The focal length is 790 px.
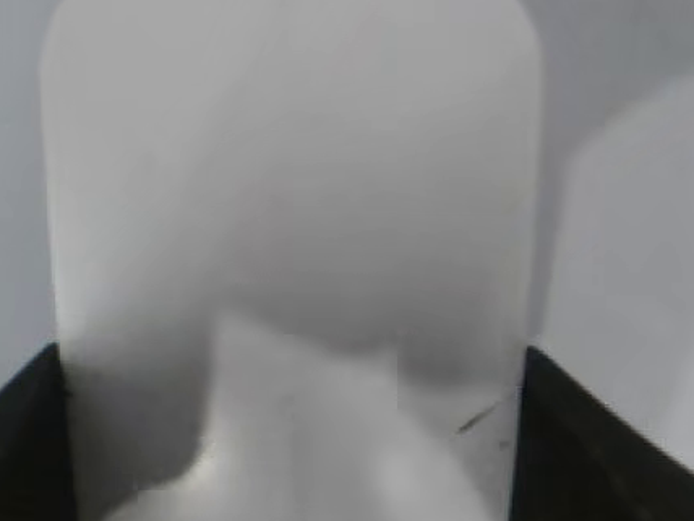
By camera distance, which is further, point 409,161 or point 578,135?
point 578,135

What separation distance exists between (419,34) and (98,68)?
0.039m

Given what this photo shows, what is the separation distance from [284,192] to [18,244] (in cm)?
10.9

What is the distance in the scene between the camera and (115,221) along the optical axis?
9.8cm

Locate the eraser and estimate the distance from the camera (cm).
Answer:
(294, 242), 10.0 cm

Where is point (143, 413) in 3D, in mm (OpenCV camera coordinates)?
(-27, 20, 106)

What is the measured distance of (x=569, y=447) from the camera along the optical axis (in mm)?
91

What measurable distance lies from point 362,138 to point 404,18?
1.5 cm

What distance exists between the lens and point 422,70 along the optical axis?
97 mm

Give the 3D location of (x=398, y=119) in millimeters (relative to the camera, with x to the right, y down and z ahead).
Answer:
(6, -17, 98)

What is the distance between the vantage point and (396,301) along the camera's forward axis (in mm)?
103

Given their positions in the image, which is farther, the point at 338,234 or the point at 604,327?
the point at 604,327

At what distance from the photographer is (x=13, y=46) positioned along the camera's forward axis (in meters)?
0.169

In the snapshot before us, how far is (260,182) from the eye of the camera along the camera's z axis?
0.321 ft

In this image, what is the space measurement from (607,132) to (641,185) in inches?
0.54

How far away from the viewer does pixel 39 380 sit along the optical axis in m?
0.101

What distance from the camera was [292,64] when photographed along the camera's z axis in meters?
0.095
